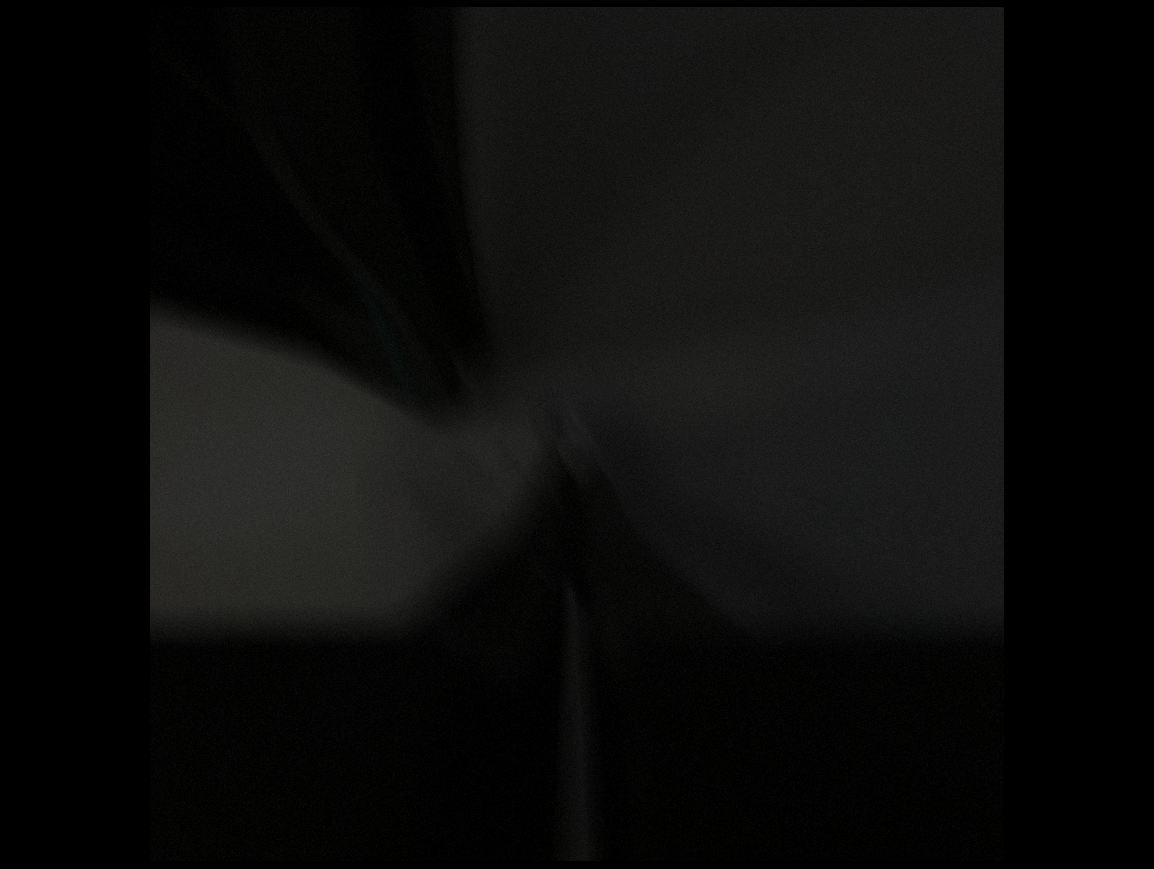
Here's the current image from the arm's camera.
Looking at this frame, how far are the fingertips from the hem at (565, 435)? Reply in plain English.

About 1.1 cm from the hem at (565, 435).

